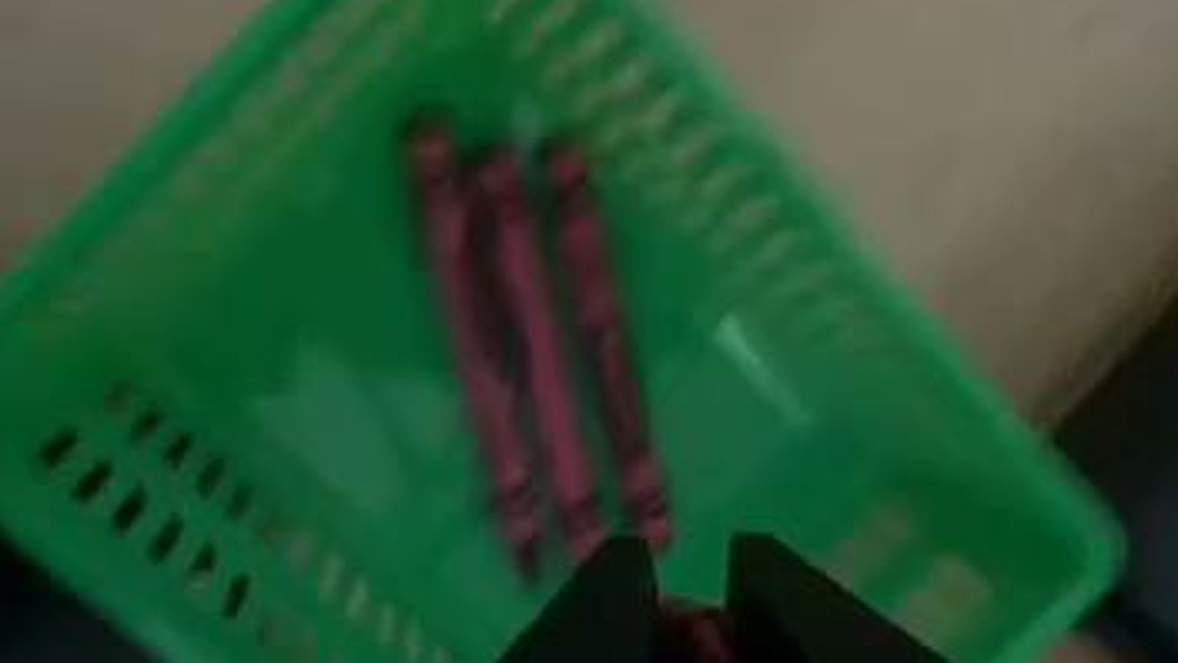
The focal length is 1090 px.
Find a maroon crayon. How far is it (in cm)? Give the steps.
Pixel: (580, 239)
Opposite edges: (558, 142), (652, 546)
Apparent size = √((652 - 558)² + (546 - 142)²) = 415 px
Real size ≈ 8.2 cm
Depth = focal length · real size / apparent size = 1090 · 8.2 / 415 = 21.5 cm
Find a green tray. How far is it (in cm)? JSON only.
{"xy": [179, 403], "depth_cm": 19.8}
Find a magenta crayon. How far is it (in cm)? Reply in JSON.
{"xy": [500, 179], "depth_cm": 19.9}
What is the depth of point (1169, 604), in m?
0.25
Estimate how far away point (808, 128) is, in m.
0.21
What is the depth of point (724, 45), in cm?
20.4
